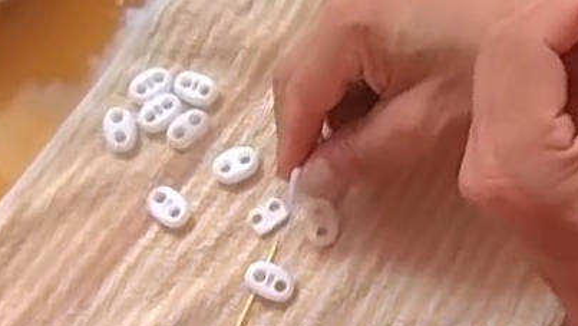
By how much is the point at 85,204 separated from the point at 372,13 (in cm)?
17.1

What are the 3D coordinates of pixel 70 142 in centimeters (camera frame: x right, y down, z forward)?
(-10.6, -1.0, 41.1)

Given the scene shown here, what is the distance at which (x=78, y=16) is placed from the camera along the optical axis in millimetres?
498

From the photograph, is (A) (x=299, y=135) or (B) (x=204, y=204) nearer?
(A) (x=299, y=135)

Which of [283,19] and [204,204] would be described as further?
[283,19]

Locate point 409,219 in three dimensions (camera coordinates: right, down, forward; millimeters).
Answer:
(55, 26, 369)

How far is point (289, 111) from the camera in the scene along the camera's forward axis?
0.339 m

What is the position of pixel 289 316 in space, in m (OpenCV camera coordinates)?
(0.000, 0.069, 0.369)

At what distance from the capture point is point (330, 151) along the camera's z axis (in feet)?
1.143

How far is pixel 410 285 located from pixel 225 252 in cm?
8.6

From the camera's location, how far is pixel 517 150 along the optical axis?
9.26 inches

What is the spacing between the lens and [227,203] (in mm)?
390

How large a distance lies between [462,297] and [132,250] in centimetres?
15.4

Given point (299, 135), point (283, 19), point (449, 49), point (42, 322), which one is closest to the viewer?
point (449, 49)

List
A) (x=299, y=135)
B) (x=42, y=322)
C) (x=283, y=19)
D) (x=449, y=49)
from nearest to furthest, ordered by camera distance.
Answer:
(x=449, y=49) → (x=299, y=135) → (x=42, y=322) → (x=283, y=19)

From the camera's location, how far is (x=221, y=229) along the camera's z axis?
1.267 feet

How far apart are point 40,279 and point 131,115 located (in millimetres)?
87

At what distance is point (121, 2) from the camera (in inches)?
20.20

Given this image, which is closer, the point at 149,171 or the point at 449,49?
the point at 449,49

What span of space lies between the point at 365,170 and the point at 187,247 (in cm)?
9.7

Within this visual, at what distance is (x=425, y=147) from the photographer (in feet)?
1.066

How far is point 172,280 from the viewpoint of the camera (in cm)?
37.9

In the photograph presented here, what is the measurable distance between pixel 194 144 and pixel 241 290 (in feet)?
0.251
